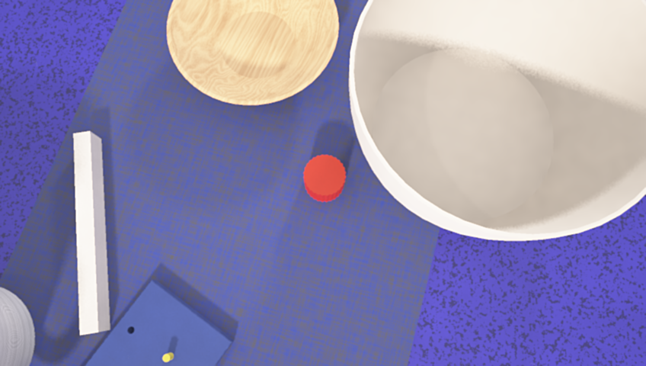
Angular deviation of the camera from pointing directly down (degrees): 13°
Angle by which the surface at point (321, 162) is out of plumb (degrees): 90°
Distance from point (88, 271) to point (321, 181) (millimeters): 162mm
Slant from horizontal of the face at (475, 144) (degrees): 0°
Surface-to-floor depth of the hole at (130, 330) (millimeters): 6mm
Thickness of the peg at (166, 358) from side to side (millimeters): 5mm
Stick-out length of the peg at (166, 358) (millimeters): 7mm
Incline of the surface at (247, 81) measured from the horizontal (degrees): 35°
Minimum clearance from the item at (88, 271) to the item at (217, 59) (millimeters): 77mm
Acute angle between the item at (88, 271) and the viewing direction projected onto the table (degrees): 10°
